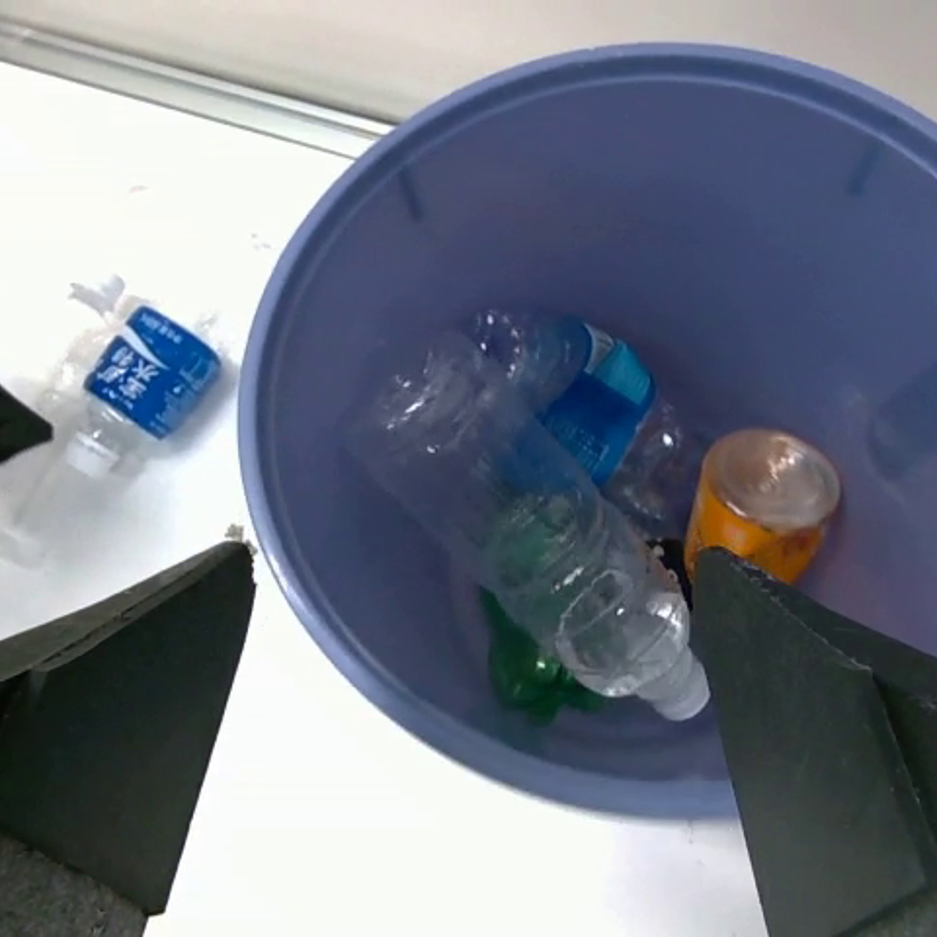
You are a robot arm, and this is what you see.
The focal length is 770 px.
Q1. What translation, in meters, carries the fingertip point onto the blue label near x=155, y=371? Express it along the camera axes: x forward, y right, z up.
A1. 0.347, -0.218, 0.078

